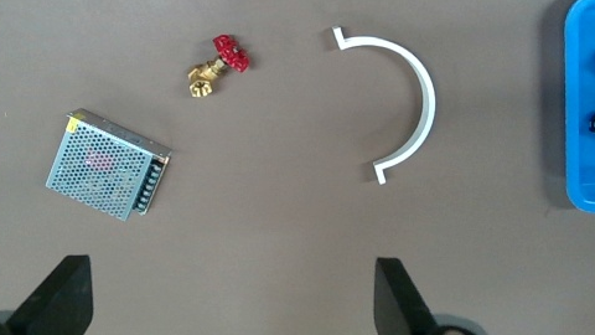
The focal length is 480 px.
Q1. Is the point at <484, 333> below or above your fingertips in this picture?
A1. Below.

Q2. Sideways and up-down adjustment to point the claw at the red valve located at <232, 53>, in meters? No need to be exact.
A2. 0.02 m left, then 0.08 m up.

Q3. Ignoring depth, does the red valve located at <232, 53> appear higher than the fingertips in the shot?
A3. Yes.

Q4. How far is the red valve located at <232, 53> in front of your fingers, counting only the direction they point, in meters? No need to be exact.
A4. About 0.39 m.

